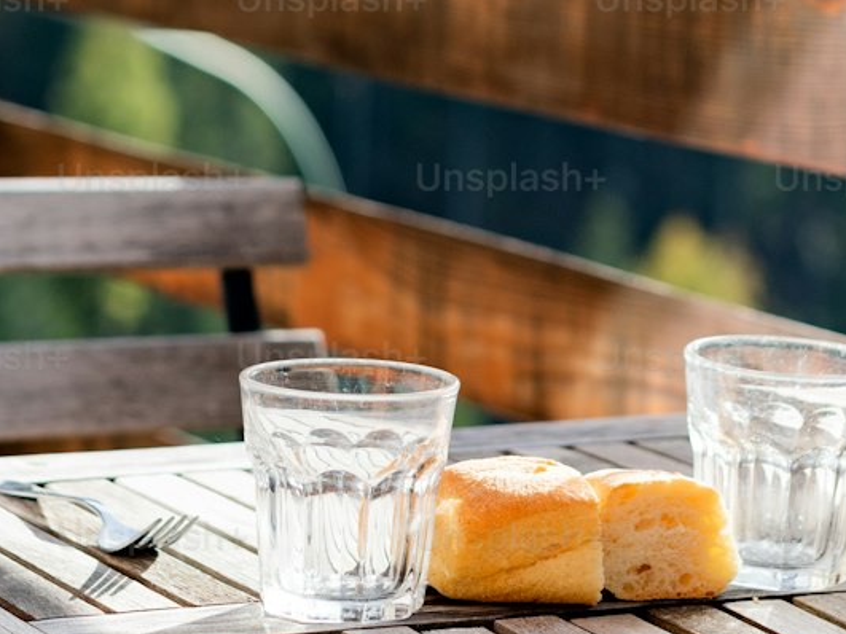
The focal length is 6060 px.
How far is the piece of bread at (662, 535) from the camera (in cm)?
229.0
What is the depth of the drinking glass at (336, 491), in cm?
225.3
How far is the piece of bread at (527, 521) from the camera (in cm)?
227.7
